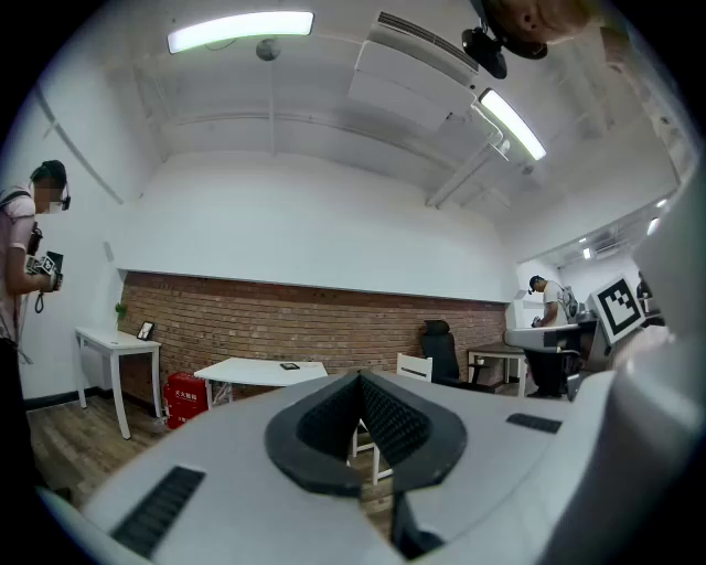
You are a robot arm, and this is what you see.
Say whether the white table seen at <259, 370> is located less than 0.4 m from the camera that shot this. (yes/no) no
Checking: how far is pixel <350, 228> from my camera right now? 1.66 m
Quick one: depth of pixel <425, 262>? 1.86 m
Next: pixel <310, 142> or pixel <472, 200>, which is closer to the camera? pixel <310, 142>
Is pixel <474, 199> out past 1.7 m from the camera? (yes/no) yes
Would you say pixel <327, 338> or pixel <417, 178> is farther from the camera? pixel <417, 178>
